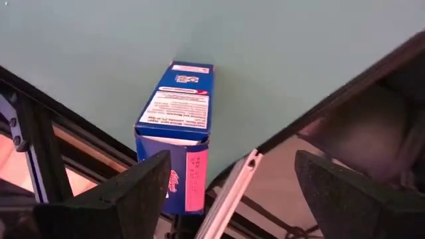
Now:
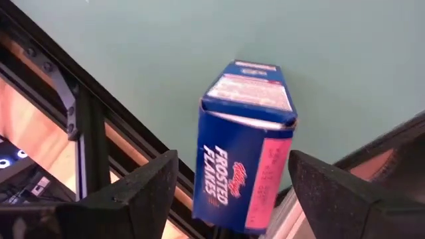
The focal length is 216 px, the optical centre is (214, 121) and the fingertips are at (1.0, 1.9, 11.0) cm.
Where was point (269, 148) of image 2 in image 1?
[191, 158]
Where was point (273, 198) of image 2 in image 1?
[203, 188]
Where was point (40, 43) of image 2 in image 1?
out of view
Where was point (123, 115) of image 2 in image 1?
[69, 116]
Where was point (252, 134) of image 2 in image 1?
[176, 150]
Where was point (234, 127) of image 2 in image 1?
[163, 145]
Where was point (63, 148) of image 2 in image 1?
[9, 154]
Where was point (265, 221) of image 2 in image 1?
[200, 204]
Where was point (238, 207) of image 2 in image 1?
[177, 198]
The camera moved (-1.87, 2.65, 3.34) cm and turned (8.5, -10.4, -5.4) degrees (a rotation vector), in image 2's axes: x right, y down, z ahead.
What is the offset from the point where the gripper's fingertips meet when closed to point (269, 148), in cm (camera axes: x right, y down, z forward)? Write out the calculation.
In image 1: (191, 158)
Lens distortion: small
Corrected for the turn = (191, 158) rotated by (-8.5, 10.4, 5.4) degrees = (225, 191)
Disparity in x = 225 − 269 = -44 px
Pixels from centre = 225 − 214 = 11 px
Depth = (focal length × move right − pixels from centre × move ahead) ÷ disparity = (216 × (-1.87) − 11 × 3.34) ÷ (-44) = (-403.92 − 36.74) ÷ (-44) = -440.66 ÷ (-44) = 10.0 cm
Right of the camera = (x − centre x) × depth ÷ focal length = (269 − 214) × 10.0 ÷ 216 = 2.5 cm
Down from the camera = (y − centre y) × depth ÷ focal length = (148 − 121) × 10.0 ÷ 216 = 1.2 cm
From the fingertips = (right, down, depth) − fingertips = (2.5, 1.2, 10.0) − (1.0, 1.9, 11.0) = (1.5, -0.7, -1.0) cm
Between the fingers? yes
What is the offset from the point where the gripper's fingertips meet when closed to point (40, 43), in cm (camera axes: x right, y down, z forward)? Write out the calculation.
In image 1: out of view, so can't triangulate
Depth by eye ≈ 21.2 cm
Right of the camera ≈ -17.3 cm
Down from the camera ≈ -7.8 cm
From the fingertips = (right, down, depth) − fingertips = (-17.3, -7.8, 21.2) − (1.0, 1.9, 11.0) = (-18.3, -9.7, 10.2) cm
Between the fingers? no
